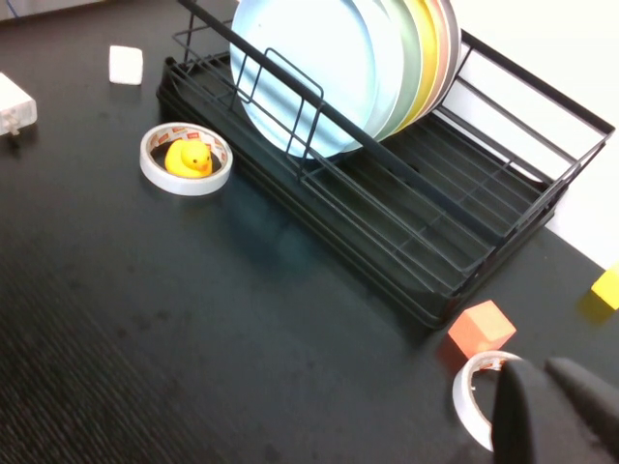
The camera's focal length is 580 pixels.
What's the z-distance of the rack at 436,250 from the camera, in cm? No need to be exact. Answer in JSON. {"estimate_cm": 60}
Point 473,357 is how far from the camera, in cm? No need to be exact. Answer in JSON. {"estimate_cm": 53}
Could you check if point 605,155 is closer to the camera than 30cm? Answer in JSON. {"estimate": false}
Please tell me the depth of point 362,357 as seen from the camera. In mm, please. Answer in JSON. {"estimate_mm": 508}
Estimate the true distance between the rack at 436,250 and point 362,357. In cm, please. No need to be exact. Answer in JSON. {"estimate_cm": 15}
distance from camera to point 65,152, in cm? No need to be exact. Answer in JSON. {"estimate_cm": 57}
